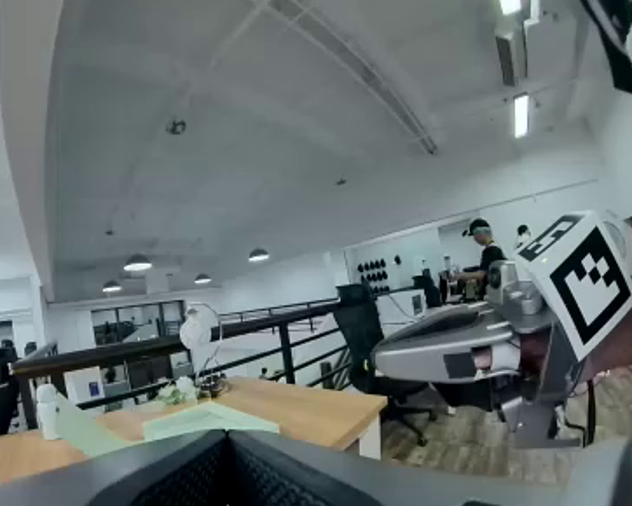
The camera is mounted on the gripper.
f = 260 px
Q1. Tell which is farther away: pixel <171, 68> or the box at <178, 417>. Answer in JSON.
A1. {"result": "pixel <171, 68>"}

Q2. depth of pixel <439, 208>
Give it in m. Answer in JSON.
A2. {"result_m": 5.811}

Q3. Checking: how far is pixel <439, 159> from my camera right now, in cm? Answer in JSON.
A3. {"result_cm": 549.7}

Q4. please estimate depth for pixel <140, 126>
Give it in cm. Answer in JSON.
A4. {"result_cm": 260.1}

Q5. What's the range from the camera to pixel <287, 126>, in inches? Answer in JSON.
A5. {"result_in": 145.7}

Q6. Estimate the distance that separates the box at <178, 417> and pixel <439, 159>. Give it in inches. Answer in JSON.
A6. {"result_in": 244.1}

